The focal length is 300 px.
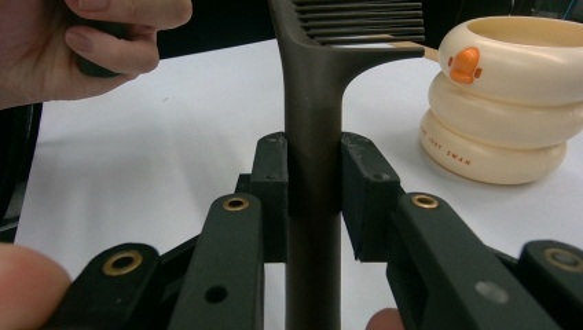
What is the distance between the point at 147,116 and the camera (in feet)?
1.083

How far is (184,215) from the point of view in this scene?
212 millimetres

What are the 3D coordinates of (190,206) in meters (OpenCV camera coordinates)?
(-0.074, 0.031, 0.218)

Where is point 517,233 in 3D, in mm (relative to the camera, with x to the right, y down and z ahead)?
(145, 44, 189)

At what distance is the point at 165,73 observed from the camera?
429 millimetres

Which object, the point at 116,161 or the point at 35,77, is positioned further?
the point at 116,161

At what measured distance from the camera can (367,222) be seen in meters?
0.076

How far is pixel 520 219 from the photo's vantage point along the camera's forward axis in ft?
0.652

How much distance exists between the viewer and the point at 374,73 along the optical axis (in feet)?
1.334

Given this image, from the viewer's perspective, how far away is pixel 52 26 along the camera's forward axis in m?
0.168

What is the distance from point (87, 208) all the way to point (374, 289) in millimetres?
208

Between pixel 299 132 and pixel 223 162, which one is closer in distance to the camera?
pixel 299 132

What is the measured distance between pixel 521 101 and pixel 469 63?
0.039 metres

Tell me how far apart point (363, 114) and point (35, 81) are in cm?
26.9

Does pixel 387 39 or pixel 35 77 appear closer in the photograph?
pixel 387 39

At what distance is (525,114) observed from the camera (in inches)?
7.35

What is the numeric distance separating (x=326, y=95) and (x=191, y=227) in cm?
15.1
